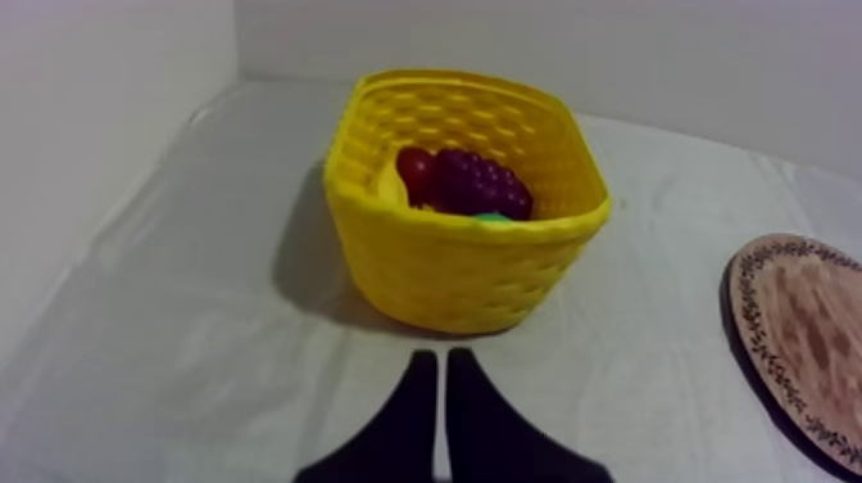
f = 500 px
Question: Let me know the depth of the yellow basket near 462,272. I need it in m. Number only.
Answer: 0.307

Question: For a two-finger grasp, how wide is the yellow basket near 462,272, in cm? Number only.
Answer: 17.6

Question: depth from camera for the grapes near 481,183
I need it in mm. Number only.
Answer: 429

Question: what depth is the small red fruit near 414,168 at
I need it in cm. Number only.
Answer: 45.2

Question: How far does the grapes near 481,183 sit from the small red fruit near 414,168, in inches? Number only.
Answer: 2.6

